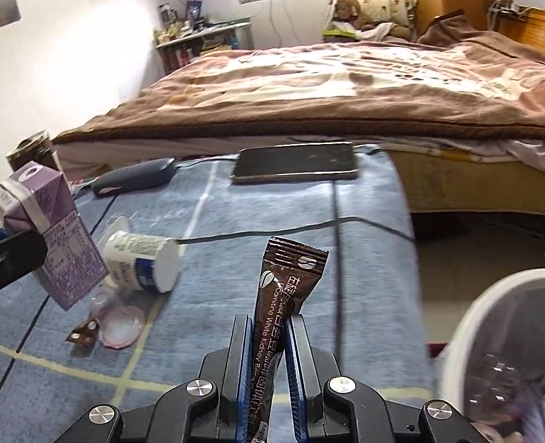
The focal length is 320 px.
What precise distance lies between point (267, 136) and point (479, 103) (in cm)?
57.8

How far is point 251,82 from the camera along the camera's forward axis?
3.638 ft

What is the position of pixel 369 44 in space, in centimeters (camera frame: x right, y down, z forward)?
(58.5, -107.3, 164.0)

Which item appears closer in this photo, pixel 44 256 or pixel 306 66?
pixel 44 256

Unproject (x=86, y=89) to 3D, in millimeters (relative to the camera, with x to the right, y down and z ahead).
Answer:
(-1125, -838, 1601)

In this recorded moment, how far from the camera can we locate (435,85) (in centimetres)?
83.5

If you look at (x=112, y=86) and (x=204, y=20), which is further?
(x=204, y=20)

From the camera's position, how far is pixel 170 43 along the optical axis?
2202 mm

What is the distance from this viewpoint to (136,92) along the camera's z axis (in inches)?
81.73

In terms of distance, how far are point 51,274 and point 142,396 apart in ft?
0.385

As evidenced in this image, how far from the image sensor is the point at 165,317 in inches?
9.70

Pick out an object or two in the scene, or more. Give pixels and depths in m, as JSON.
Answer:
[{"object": "small brown wrapper scrap", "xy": [82, 333], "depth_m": 0.232}, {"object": "dark tablet", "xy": [297, 162], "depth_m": 0.401}, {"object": "brown snack sachet", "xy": [282, 317], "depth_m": 0.116}, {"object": "pink lid", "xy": [124, 326], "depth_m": 0.245}, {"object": "tipped white yogurt cup", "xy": [142, 260], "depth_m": 0.245}]

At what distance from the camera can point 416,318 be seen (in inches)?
8.25

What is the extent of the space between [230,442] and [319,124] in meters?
0.690

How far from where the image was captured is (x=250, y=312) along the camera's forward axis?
9.29 inches

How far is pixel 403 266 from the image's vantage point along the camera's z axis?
254 millimetres

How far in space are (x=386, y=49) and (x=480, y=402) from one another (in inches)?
68.95

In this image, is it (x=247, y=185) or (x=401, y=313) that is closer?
(x=401, y=313)
